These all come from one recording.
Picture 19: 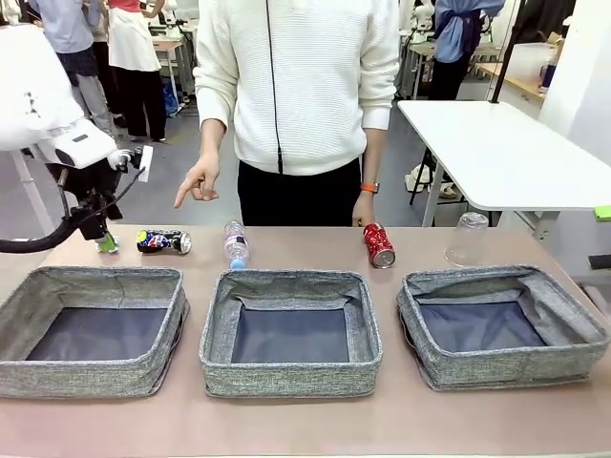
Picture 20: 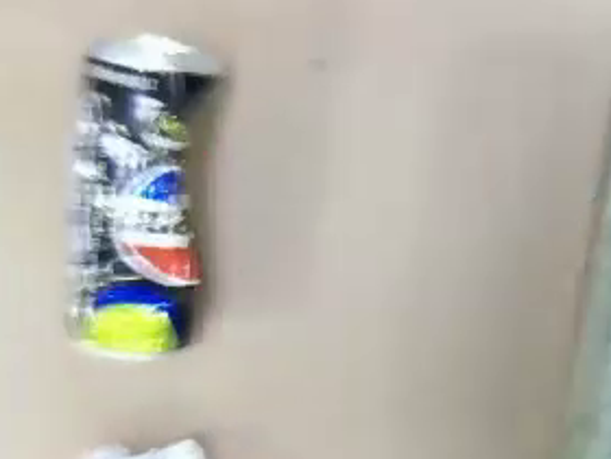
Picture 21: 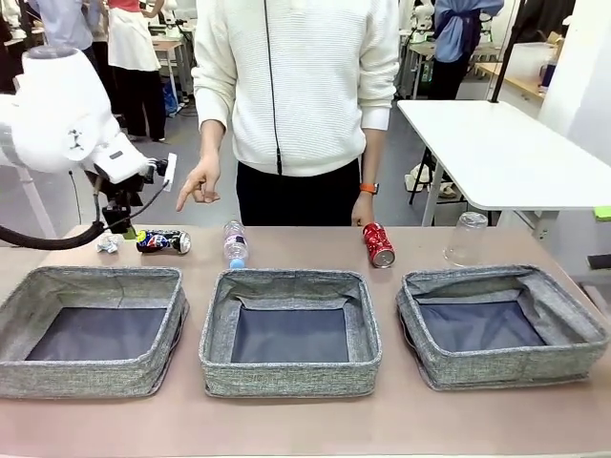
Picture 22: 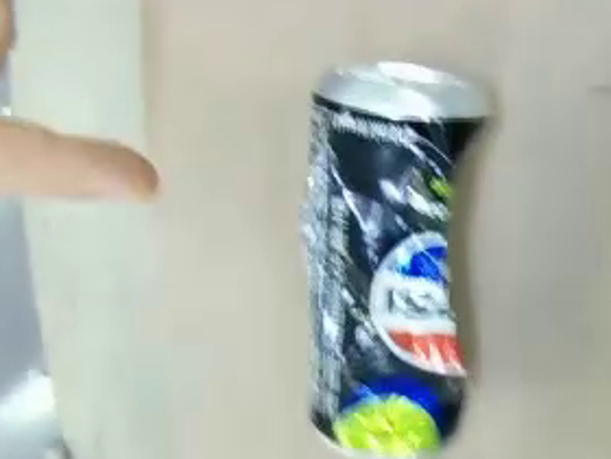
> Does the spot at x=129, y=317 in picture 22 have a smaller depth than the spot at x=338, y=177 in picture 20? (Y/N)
N
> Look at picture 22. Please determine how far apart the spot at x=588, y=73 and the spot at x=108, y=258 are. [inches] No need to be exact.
57
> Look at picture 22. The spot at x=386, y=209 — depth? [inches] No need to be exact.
8
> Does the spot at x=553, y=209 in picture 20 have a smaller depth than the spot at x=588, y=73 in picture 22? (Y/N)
N
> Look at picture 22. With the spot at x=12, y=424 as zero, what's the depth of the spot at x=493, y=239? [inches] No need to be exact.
-62
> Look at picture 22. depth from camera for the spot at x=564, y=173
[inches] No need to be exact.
9
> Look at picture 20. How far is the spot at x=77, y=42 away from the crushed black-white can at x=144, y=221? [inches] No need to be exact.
4
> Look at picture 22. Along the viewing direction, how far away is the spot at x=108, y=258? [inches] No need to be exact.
62
